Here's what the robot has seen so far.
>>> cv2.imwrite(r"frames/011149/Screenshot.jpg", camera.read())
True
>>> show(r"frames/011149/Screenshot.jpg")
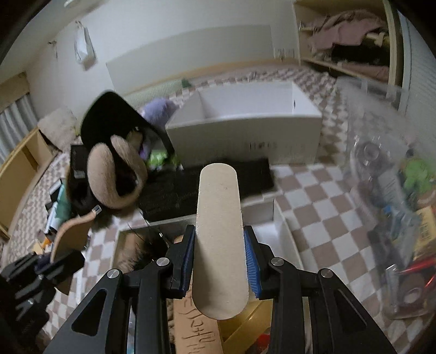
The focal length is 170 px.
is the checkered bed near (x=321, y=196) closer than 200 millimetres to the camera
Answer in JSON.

{"value": false}

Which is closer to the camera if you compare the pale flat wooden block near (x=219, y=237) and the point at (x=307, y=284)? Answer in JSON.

{"value": "point at (x=307, y=284)"}

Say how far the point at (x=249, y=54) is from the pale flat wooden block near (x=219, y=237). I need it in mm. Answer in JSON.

{"value_mm": 1249}

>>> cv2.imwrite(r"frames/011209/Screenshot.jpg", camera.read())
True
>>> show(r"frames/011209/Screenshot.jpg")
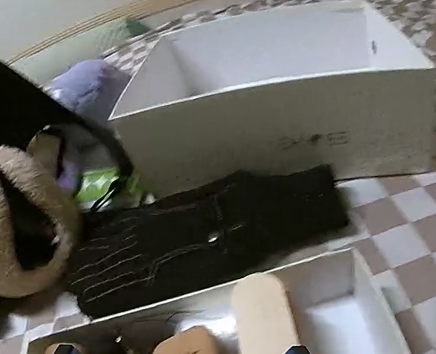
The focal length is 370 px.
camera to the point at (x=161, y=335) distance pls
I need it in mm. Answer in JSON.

{"value_mm": 244}

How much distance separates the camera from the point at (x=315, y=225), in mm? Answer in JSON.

{"value_mm": 291}

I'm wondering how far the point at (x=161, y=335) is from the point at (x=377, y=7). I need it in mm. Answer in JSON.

{"value_mm": 830}

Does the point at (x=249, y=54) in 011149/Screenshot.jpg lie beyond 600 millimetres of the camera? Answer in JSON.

{"value": true}

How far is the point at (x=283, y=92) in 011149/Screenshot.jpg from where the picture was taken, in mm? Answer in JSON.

{"value_mm": 430}

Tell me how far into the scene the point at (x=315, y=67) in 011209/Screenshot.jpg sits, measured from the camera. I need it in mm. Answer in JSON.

{"value_mm": 526}

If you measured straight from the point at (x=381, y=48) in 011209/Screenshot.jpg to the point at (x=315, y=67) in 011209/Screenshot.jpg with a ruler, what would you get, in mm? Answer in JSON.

{"value_mm": 116}

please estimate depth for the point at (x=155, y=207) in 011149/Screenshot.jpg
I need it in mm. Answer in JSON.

{"value_mm": 299}

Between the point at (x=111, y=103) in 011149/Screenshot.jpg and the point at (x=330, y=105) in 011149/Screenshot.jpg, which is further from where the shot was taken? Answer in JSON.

{"value": "point at (x=330, y=105) in 011149/Screenshot.jpg"}

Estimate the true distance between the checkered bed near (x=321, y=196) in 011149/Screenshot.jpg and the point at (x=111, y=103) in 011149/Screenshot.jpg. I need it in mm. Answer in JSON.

{"value_mm": 449}

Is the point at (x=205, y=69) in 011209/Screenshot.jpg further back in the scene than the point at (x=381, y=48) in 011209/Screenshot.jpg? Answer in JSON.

{"value": true}

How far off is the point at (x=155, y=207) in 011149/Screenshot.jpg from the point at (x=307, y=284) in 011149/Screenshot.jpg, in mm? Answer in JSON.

{"value_mm": 287}

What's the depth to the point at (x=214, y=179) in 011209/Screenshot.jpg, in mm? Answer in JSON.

{"value_mm": 367}

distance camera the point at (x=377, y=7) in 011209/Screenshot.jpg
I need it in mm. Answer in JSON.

{"value_mm": 734}

